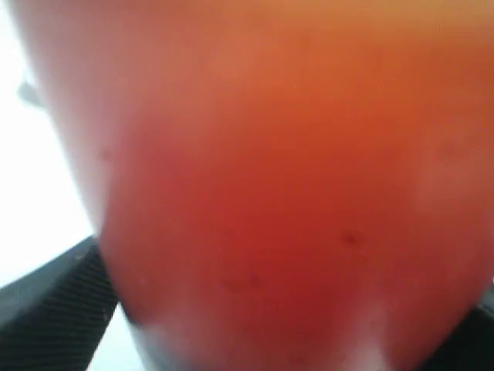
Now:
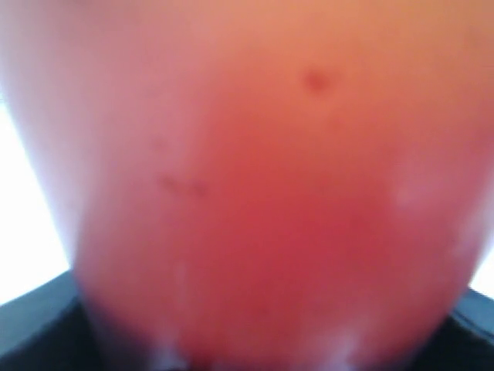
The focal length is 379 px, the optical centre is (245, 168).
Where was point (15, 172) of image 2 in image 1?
out of view
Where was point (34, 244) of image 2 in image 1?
out of view
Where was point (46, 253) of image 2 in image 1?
out of view
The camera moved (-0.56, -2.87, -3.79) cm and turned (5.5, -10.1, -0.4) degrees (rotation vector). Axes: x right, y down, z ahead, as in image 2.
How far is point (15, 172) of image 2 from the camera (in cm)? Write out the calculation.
Match in image 1: out of view, so can't triangulate
Depth by eye ≈ 33.8 cm
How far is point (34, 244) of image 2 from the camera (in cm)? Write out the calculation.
Match in image 1: out of view, so can't triangulate
Depth by eye ≈ 26.9 cm
